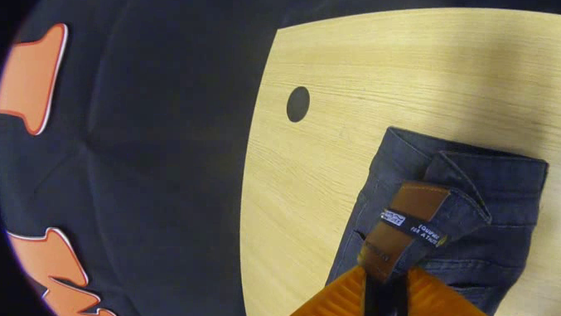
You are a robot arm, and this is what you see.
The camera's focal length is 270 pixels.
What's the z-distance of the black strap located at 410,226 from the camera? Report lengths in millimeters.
109

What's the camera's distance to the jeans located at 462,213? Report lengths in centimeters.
9.8

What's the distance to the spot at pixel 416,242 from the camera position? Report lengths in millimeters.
103

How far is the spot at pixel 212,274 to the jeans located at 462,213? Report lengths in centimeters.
56.8

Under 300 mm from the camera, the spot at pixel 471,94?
Yep.

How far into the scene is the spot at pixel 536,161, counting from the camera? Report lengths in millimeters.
125

